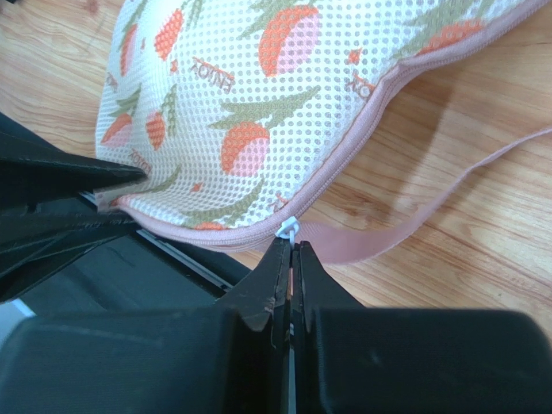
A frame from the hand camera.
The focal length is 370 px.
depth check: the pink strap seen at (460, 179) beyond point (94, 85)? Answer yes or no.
No
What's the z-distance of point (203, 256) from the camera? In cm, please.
About 24.6 cm
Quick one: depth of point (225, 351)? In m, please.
About 0.035 m
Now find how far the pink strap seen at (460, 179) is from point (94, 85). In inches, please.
About 10.5 in
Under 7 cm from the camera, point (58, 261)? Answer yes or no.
No
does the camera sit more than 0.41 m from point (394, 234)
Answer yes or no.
No
